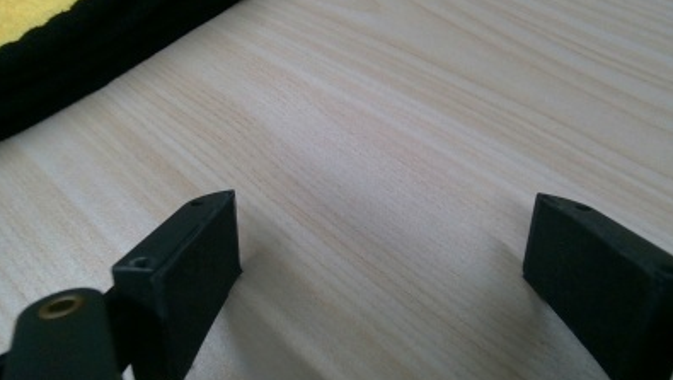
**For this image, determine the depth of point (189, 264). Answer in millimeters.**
Roughly 66mm.

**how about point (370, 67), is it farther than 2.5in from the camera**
Yes

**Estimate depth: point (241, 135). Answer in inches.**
4.9in from the camera.

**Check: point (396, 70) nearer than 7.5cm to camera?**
No

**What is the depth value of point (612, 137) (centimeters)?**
Close to 12.2cm.

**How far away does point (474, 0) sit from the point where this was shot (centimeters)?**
I'd estimate 15.7cm.

